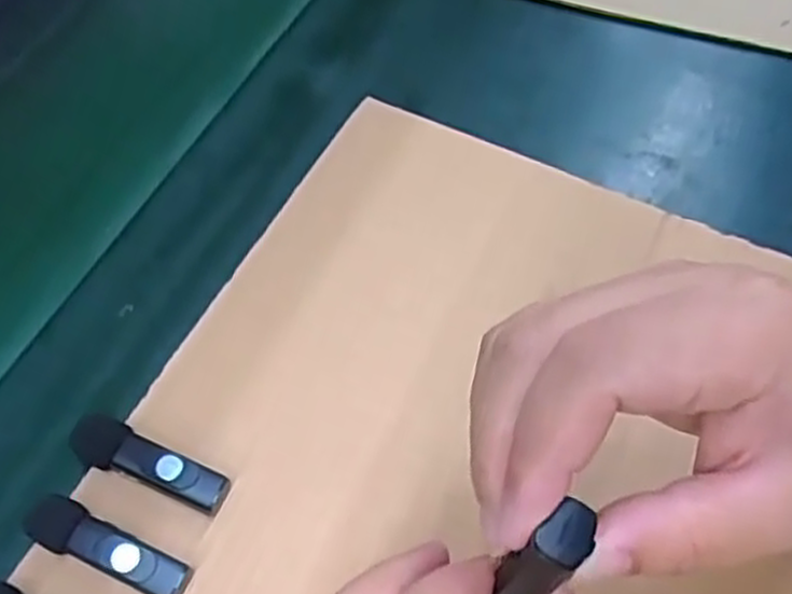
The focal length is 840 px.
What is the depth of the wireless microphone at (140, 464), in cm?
33.1
